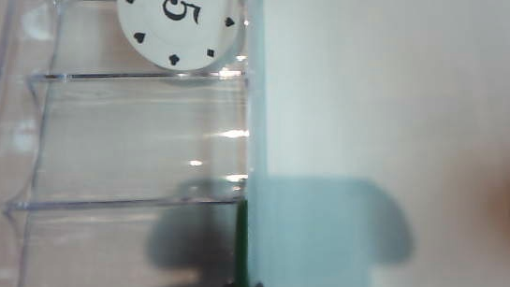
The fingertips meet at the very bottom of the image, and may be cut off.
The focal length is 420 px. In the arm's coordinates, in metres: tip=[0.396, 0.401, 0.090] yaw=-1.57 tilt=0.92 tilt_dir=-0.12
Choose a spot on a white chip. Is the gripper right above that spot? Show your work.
White chip: pixel (177, 8)
Going straight down, the gripper lands at: (235, 282)
Gap right in the image ≈ -0.025 m
Gap up in the image ≈ 0.084 m
Image right, in the arm's axes = (cos(yaw), sin(yaw)) = (cos(-1.57), sin(-1.57)) = (0.001, -1.000)
Image up, in the arm's axes = (-sin(yaw), cos(yaw)) = (1.000, 0.001)
Move = gap right · image right + gap up · image up = -0.025 · (0.001, -1.000) + 0.084 · (1.000, 0.001) = (0.084, 0.025) m
Target = tip + move = (0.396, 0.401) + (0.084, 0.025) = (0.480, 0.426) m
Length of the move = √(0.084² + 0.025²) = 0.088 m
Lined up (within 0.02 m)? 0.088 ≥ 0.02, so no
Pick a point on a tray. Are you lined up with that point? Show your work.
Tray: pixel (128, 139)
Going straight down, the gripper lands at: (235, 282)
Gap right in the image ≈ -0.039 m
Gap up in the image ≈ 0.044 m
Image right, in the arm's axes = (cos(yaw), sin(yaw)) = (cos(-1.57), sin(-1.57)) = (0.001, -1.000)
Image up, in the arm's axes = (-sin(yaw), cos(yaw)) = (1.000, 0.001)
Move = gap right · image right + gap up · image up = -0.039 · (0.001, -1.000) + 0.044 · (1.000, 0.001) = (0.044, 0.039) m
Target = tip + move = (0.396, 0.401) + (0.044, 0.039) = (0.440, 0.440) m
Length of the move = √(0.044² + 0.039²) = 0.059 m
Lined up (within 0.02 m)? 0.059 ≥ 0.02, so no
